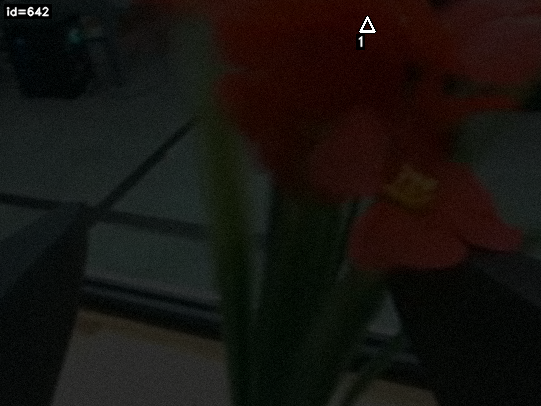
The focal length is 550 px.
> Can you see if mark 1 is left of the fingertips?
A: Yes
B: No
B
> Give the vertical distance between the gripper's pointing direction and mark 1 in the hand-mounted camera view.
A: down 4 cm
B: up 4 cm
B
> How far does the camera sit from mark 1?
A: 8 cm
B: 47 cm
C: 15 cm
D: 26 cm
A
